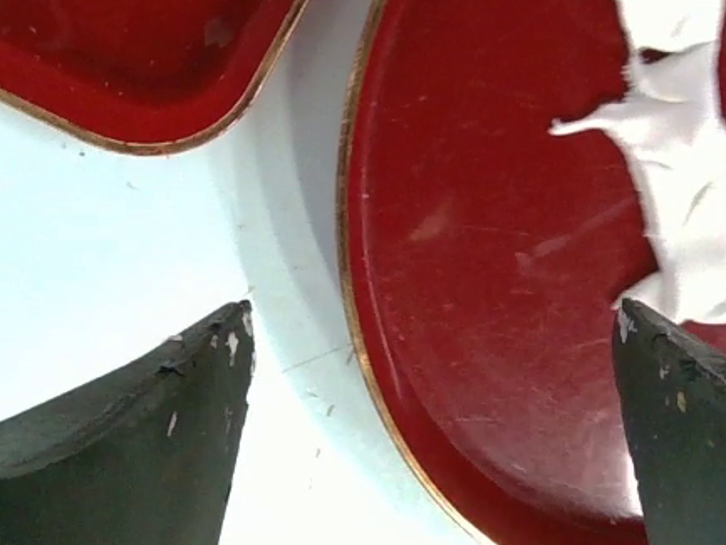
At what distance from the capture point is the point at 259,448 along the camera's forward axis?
9.19 inches

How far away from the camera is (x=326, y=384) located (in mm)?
229

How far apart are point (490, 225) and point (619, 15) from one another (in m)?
0.07

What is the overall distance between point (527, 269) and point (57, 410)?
156 millimetres

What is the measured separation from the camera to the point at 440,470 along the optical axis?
21.9 centimetres

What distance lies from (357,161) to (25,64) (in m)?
0.08

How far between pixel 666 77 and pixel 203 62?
12.9 cm

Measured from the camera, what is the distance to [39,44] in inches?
7.24

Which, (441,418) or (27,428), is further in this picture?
(441,418)

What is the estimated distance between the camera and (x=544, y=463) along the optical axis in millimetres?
245

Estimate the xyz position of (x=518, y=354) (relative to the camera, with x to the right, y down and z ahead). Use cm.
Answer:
(5.1, 2.6, 23.2)

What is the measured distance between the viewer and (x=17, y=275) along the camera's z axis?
20.6 centimetres

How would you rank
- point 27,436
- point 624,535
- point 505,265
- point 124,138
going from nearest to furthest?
point 27,436 → point 124,138 → point 505,265 → point 624,535

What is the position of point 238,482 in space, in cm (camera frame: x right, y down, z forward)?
(-3.8, 6.5, 23.6)

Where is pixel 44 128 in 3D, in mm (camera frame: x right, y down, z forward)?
(-82, -38, 193)

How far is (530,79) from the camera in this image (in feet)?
0.66

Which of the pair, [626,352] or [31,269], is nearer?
[626,352]

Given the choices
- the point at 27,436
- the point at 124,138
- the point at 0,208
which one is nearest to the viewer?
the point at 27,436

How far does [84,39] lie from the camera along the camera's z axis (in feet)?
0.61

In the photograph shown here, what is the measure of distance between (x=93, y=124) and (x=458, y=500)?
0.15 metres

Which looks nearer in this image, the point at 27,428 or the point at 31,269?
the point at 27,428

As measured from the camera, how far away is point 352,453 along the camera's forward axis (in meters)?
0.24
